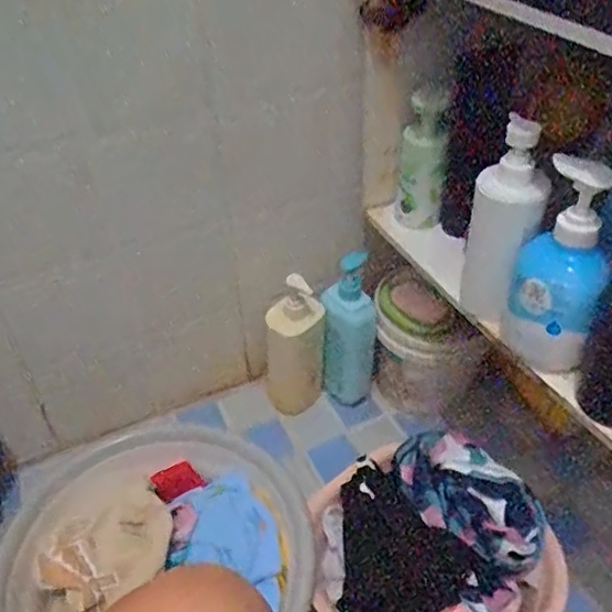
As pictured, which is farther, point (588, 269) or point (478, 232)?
point (478, 232)

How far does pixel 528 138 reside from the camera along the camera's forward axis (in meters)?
0.566

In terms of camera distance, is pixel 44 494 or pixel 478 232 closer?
pixel 478 232

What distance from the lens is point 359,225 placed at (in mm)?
874

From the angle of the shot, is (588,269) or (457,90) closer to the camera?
(588,269)

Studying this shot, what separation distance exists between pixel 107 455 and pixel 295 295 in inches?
13.00

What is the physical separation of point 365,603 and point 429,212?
47.0cm

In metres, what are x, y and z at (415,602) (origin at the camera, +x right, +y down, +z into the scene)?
(0.117, 0.317, 0.665)

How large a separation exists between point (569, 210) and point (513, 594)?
1.430 ft

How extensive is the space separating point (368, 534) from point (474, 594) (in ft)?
0.421

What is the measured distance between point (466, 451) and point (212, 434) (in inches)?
13.18

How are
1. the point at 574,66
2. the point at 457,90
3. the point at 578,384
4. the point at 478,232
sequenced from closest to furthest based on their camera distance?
the point at 574,66 → the point at 578,384 → the point at 478,232 → the point at 457,90

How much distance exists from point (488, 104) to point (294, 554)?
57.9cm

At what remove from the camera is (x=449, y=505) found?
0.693 meters

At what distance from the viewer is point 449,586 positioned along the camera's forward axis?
0.663 meters

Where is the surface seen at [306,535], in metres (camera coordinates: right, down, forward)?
(0.001, 0.278, 0.754)

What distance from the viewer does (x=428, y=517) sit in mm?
697

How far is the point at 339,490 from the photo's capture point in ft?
2.534

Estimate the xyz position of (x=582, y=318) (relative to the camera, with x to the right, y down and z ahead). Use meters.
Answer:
(0.249, 0.011, 0.560)

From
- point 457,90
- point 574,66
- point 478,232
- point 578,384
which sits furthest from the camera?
point 457,90

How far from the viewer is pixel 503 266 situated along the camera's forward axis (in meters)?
0.640

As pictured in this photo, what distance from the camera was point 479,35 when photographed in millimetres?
694

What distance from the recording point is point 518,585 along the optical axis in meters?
0.716
